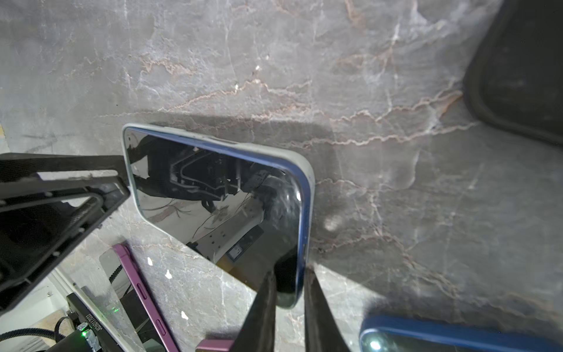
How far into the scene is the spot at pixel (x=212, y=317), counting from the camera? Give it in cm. 16.8 centimetres
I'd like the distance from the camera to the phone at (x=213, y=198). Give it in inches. 4.3 inches
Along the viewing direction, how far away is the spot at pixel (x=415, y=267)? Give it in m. 0.083 metres
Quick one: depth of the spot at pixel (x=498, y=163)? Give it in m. 0.064 metres
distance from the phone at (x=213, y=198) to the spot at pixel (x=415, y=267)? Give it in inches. 4.0 inches
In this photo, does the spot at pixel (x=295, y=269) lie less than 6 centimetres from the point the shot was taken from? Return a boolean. False
